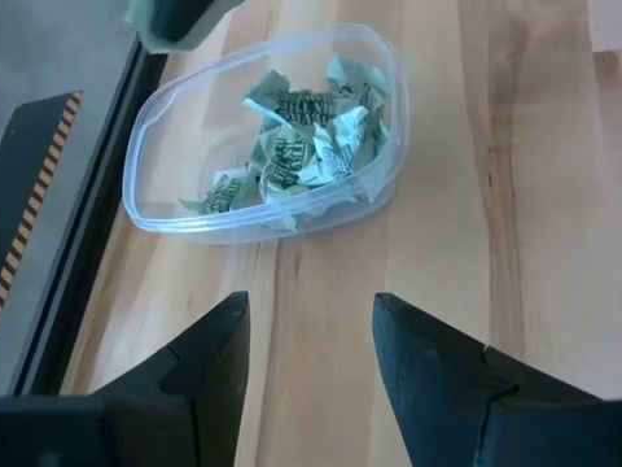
> is the tub @ (303, 144) further away than 40 centimeters from cam
True or false?
False
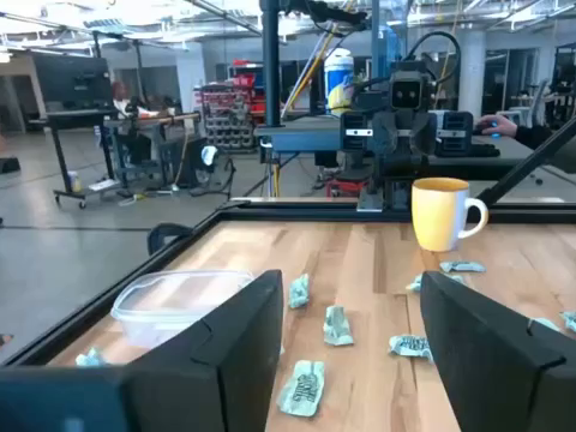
> is the spot at (570, 300) further away than 24 centimeters from cam
True or false?
True
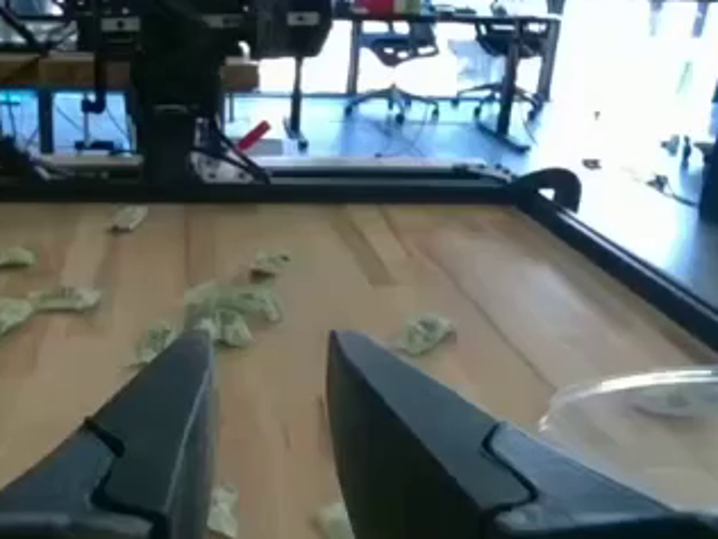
> is the spot at (380, 217) further away than 50 centimeters from cam
True or false?
True
